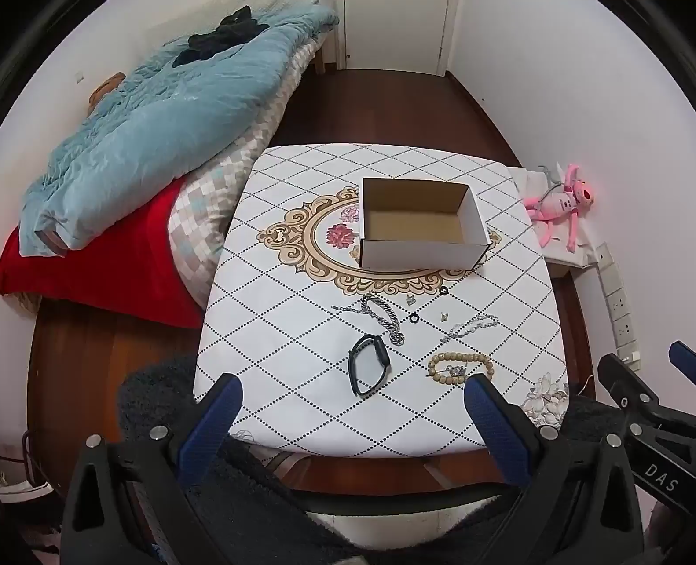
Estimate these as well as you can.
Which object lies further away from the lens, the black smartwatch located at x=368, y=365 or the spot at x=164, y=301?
the spot at x=164, y=301

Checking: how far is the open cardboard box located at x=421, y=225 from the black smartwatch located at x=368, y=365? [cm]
23.6 centimeters

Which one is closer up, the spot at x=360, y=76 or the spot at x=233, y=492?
the spot at x=233, y=492

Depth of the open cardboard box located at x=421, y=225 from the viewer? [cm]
41.9 centimeters

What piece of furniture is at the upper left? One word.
Bed

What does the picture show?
A pair of grippers is held over a table with an open box and several pieces of jewelry on a patterned white cloth, in a room with a bed to the left.

